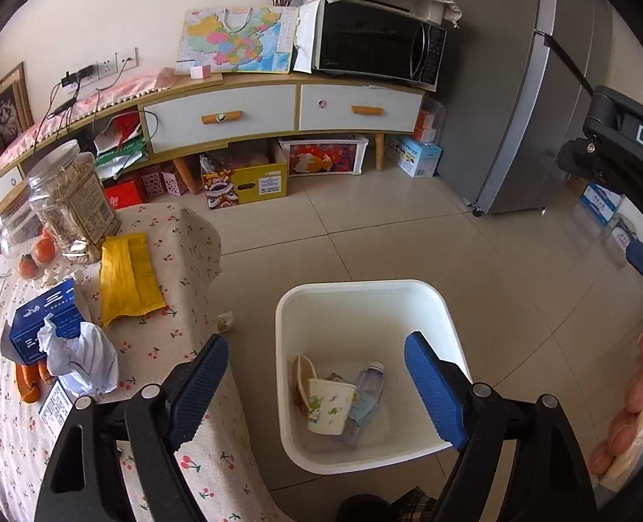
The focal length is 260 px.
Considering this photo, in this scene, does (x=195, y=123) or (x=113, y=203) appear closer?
(x=195, y=123)

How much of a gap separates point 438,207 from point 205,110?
90.5 cm

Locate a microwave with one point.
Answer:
(378, 41)

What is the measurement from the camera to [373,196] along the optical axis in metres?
0.954

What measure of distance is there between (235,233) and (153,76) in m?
0.611

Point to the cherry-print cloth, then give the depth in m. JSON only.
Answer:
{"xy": [185, 328], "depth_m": 0.228}

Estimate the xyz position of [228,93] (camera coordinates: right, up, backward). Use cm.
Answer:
(-27.1, 49.7, -63.1)

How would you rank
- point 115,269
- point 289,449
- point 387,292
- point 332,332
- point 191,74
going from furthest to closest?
point 191,74 → point 332,332 → point 387,292 → point 115,269 → point 289,449

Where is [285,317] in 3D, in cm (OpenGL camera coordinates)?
(-4.4, -6.8, -31.4)

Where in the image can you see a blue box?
[38, 322]

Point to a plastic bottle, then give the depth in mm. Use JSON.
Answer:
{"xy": [367, 390], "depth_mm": 457}

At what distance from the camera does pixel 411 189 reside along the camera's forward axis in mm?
1020

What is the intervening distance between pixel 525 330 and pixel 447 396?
82.0cm

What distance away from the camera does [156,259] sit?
27.9 cm

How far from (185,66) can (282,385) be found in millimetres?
1012

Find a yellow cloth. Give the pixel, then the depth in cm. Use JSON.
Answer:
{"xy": [127, 279], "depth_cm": 22.9}

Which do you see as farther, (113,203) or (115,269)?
(113,203)

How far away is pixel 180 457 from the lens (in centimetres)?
14.7

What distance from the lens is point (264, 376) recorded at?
507mm

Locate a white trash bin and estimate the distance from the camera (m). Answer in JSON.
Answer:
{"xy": [433, 302], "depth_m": 0.342}

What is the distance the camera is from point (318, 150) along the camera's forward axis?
3.078ft

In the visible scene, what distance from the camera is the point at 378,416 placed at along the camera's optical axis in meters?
0.442

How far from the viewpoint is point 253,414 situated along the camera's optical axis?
0.451 metres
